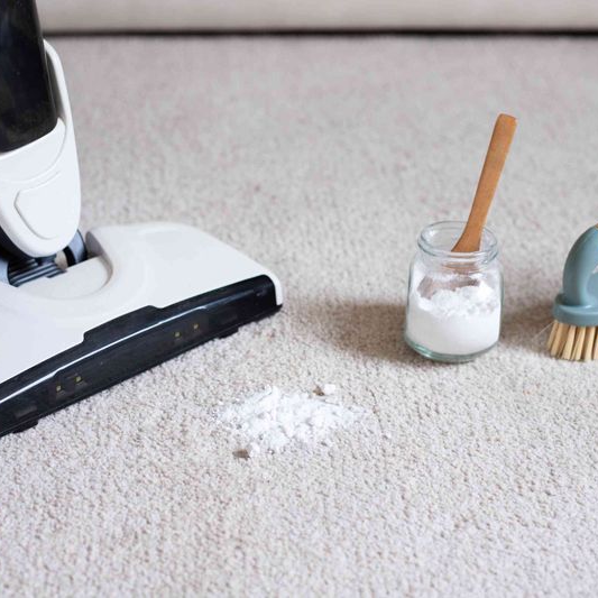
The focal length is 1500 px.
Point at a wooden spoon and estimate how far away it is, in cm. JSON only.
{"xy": [480, 200], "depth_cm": 93.7}
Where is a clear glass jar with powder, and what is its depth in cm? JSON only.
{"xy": [453, 296], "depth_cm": 95.1}
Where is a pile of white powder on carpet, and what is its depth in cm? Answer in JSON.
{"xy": [286, 419], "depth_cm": 93.3}
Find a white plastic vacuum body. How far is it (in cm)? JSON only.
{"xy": [69, 328], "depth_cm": 93.1}
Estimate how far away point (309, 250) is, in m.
1.109
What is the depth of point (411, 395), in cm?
95.1
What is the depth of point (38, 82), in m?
0.925
